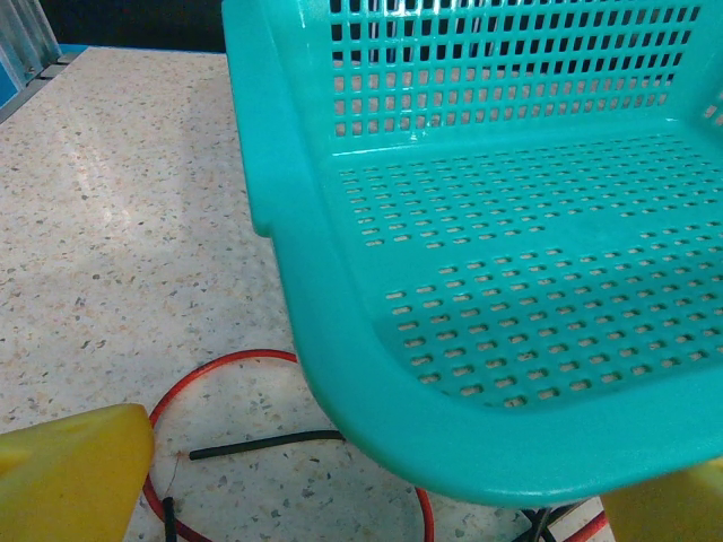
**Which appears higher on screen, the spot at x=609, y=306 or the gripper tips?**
the spot at x=609, y=306

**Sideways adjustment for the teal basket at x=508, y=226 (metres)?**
right by 0.078

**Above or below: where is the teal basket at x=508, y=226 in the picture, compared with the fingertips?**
above

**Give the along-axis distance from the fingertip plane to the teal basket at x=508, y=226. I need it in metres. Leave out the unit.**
0.164

